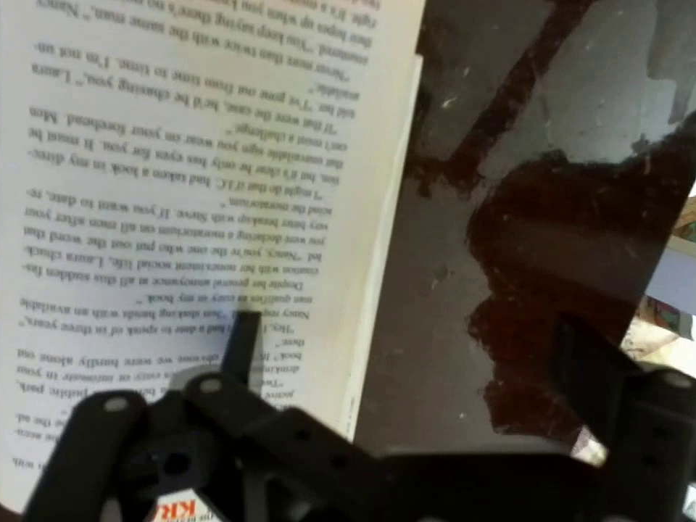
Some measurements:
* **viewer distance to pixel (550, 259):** 0.246 metres
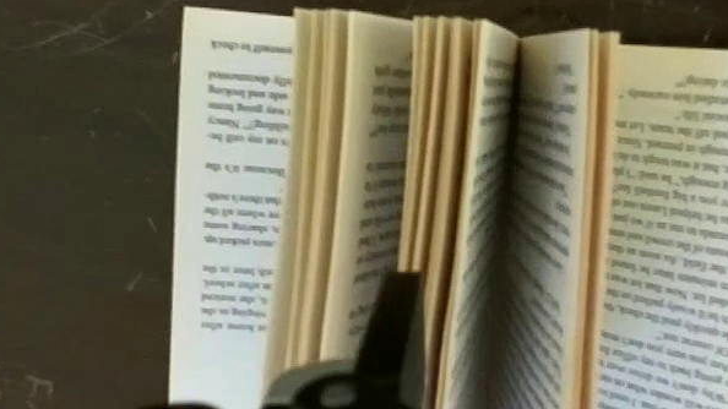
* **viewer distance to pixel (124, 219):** 0.358 metres
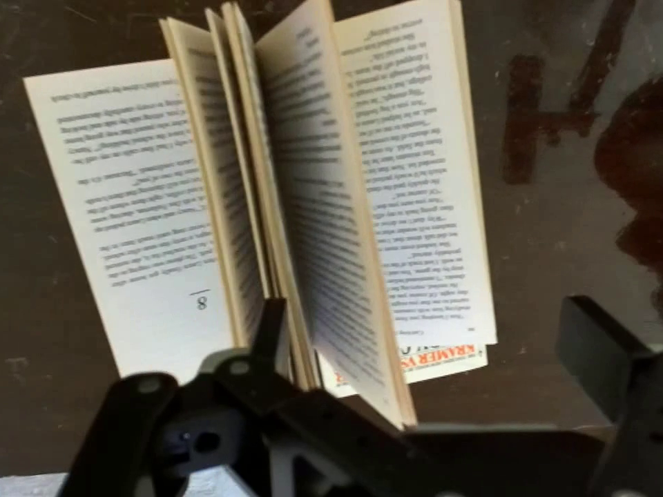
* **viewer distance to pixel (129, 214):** 0.252 metres
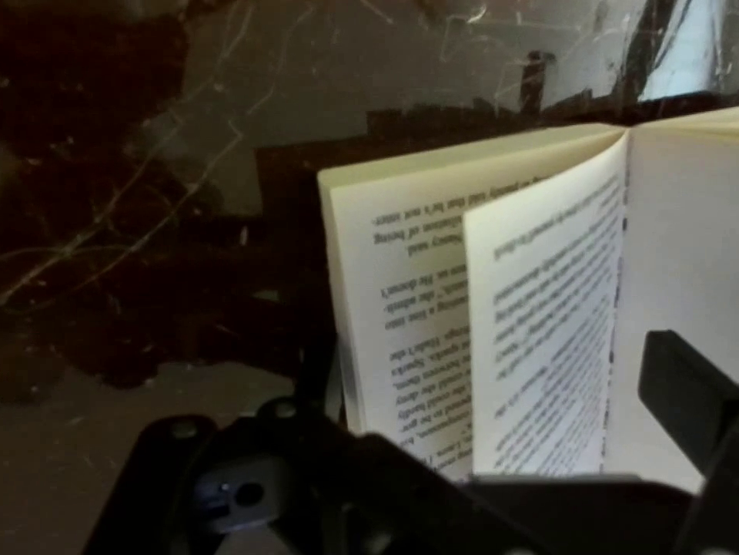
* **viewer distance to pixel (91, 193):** 0.124 metres
